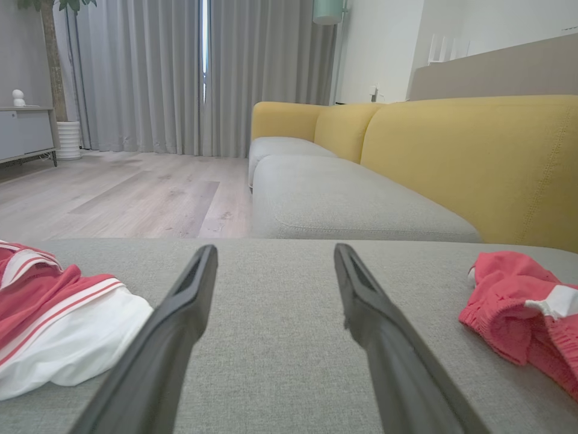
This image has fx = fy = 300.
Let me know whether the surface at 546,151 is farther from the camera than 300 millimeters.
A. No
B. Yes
B.
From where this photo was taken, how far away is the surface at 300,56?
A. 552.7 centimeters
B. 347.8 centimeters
B.
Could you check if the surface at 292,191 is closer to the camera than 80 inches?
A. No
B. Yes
B.
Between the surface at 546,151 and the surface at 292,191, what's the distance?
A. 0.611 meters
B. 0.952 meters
A.
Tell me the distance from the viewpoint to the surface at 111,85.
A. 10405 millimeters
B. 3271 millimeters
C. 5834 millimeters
B.
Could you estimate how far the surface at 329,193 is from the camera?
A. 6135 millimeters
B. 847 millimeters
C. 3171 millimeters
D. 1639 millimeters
B.
